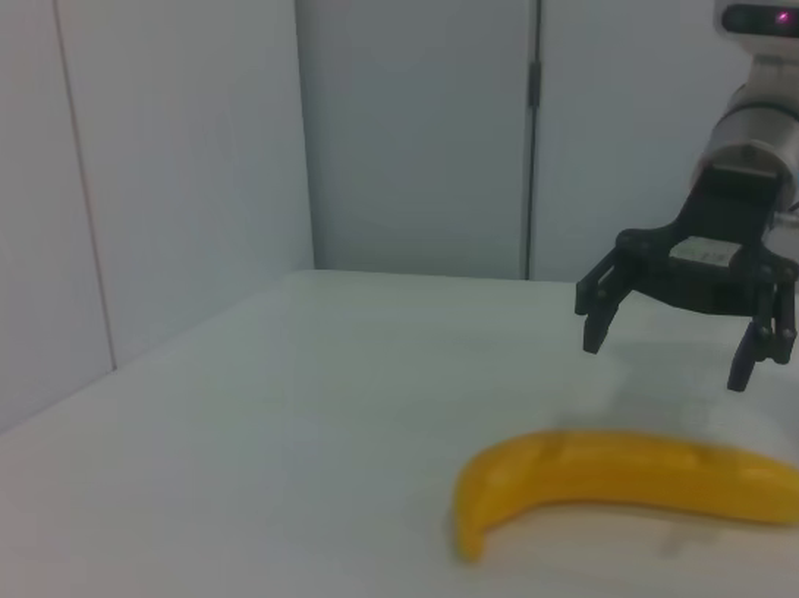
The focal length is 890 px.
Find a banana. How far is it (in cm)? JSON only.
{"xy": [525, 472], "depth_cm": 45.9}
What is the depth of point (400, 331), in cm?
76.1
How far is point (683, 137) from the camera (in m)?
0.838
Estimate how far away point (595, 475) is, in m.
0.466
